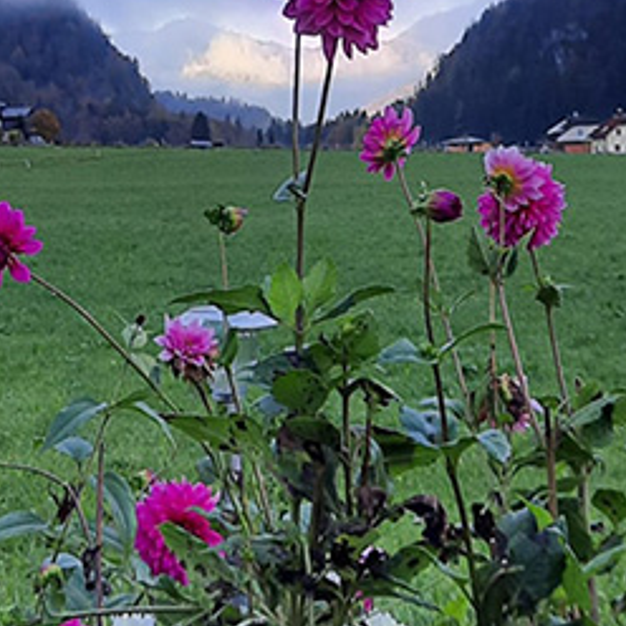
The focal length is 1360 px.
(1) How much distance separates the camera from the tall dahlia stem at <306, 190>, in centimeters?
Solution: 115.7
